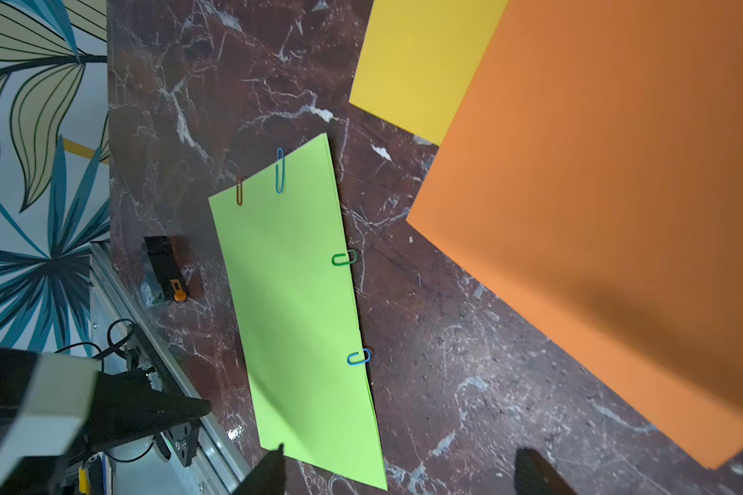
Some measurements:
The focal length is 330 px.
If a robot misplaced the yellow document at (425, 53) onto the orange document at (677, 216)'s location, which direction in the image fixes it, left or right?

Left.

Suppose a light puff of air blows the yellow document at (425, 53) slightly toward the camera's left. Do the yellow document at (425, 53) and the orange document at (677, 216) end up further apart or closer together?

Further apart.

